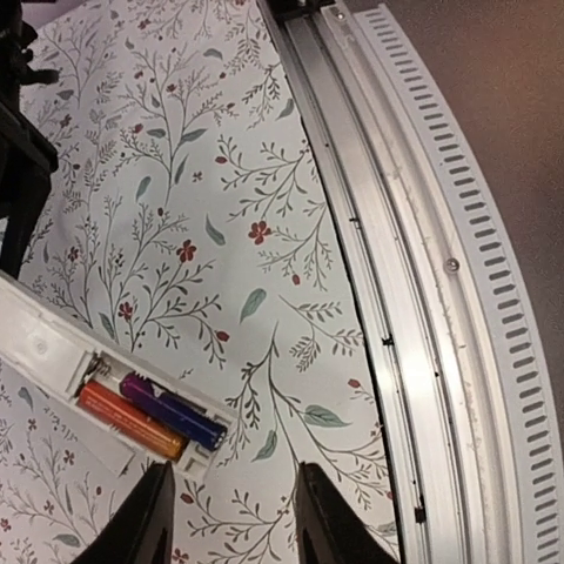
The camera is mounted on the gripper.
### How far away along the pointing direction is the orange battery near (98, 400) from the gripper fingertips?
43 millimetres more.

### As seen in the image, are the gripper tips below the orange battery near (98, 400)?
Yes.

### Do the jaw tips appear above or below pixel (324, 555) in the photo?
The jaw tips appear above pixel (324, 555) in the photo.

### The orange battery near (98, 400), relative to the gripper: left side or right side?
Looks like left.

